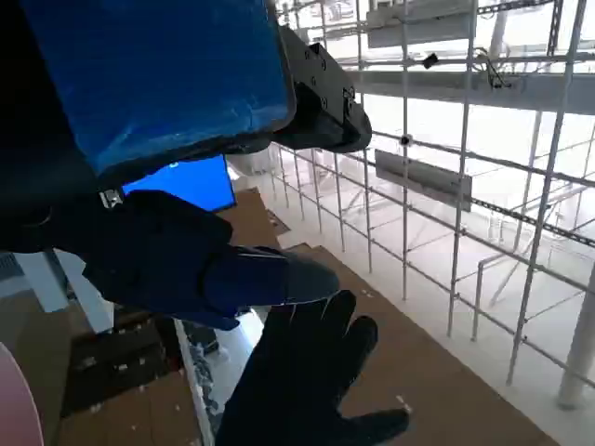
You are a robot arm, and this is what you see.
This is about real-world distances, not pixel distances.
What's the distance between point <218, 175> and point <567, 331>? Straight line: 8.8 ft.
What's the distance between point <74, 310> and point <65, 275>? Straight line: 8.0 ft.
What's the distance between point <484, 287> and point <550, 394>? Straight line: 2.7 ft.
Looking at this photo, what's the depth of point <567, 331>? It's 8.3 ft away.
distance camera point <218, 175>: The depth is 3.8 ft.
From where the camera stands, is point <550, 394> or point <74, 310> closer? Point <550, 394> is closest.
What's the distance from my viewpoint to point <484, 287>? The depth is 9.5 ft.
